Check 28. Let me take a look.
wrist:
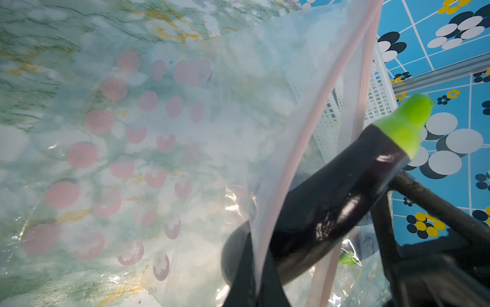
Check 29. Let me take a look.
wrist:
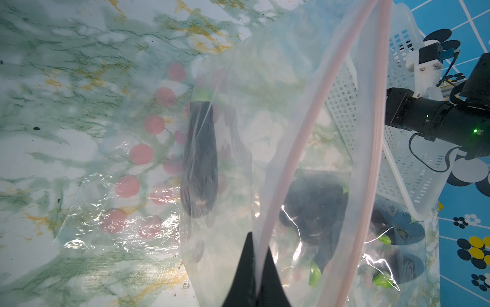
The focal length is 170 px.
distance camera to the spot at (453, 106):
275 millimetres
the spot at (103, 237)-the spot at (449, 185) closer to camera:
The spot at (103, 237)
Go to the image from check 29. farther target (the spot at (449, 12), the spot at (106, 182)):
The spot at (449, 12)
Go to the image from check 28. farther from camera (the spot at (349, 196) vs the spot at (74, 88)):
The spot at (74, 88)
